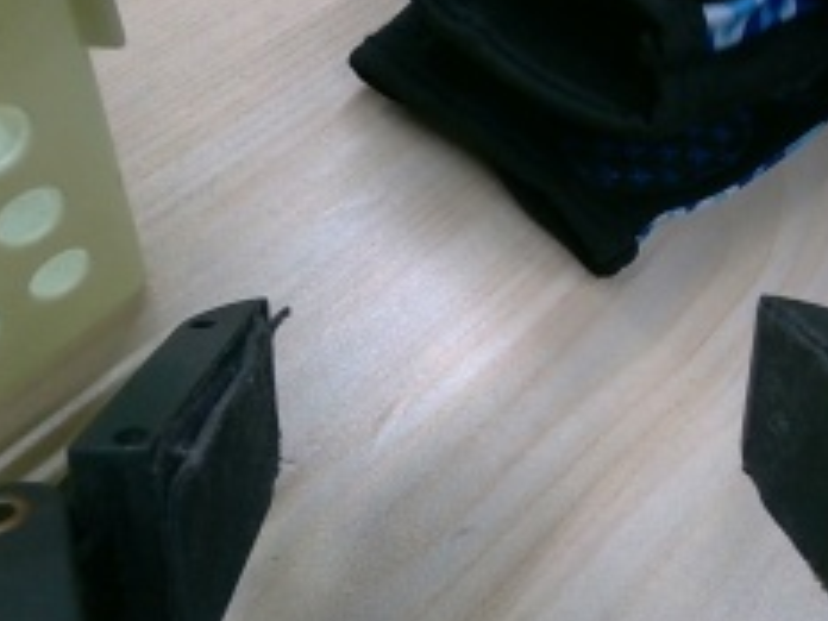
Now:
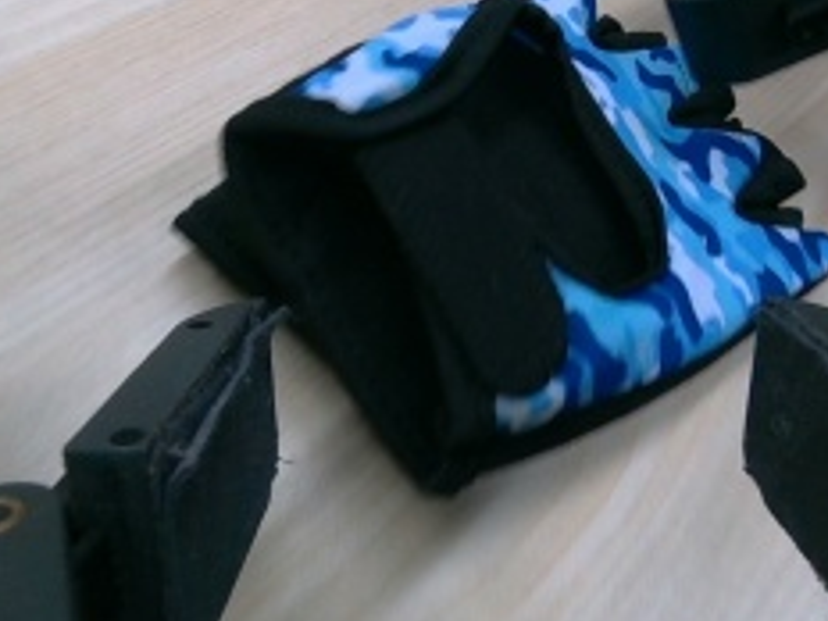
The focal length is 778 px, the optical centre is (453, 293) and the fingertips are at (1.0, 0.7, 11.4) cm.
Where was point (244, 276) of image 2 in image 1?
[419, 96]
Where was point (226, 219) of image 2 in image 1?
[396, 45]
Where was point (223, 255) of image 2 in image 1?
[393, 84]
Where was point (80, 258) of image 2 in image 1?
[271, 99]
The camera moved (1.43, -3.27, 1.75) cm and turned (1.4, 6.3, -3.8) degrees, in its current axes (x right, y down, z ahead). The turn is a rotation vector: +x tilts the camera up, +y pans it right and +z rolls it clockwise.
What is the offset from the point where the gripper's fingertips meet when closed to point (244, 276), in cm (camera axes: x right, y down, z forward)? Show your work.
Same point in image 1: (419, 96)
Lens distortion: small
Corrected for the turn = (419, 96) rotated by (-1.4, -6.3, 3.8) degrees = (346, 110)
Parallax in y = 110 - 276 = -166 px
Pixels from centre = 110 - 293 = -183 px
Depth = (focal length * move down - pixels from centre * move ahead) / parallax = (778 * (-3.27) - (-183) * 1.75) / (-166) = (-2544.06 - (-320.25)) / (-166) = -2223.81 / (-166) = 13.4 cm
Right of the camera = (x - centre x) * depth / focal length = (244 - 453) * 13.4 / 778 = -3.6 cm
Down from the camera = (y - centre y) * depth / focal length = (276 - 293) * 13.4 / 778 = -0.3 cm
Offset = (right, down, depth) - fingertips = (-3.6, -0.3, 13.4) - (1.0, 0.7, 11.4) = (-4.6, -1.0, 2.0) cm
Would the fingertips close on that exact spot? no
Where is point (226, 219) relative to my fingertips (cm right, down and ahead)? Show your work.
Same point in image 1: (396, 45)
Lens distortion: small
Corrected for the turn = (396, 45) rotated by (-1.4, -6.3, 3.8) degrees = (326, 57)
Parallax in y = 57 - 219 = -162 px
Pixels from centre = 57 - 293 = -236 px
Depth = (focal length * move down - pixels from centre * move ahead) / parallax = (778 * (-3.27) - (-236) * 1.75) / (-162) = (-2544.06 - (-413)) / (-162) = -2131.06 / (-162) = 13.2 cm
Right of the camera = (x - centre x) * depth / focal length = (226 - 453) * 13.2 / 778 = -3.9 cm
Down from the camera = (y - centre y) * depth / focal length = (219 - 293) * 13.2 / 778 = -1.3 cm
Offset = (right, down, depth) - fingertips = (-3.9, -1.3, 13.2) - (1.0, 0.7, 11.4) = (-4.9, -2.0, 1.8) cm
Would the fingertips close on that exact spot? no
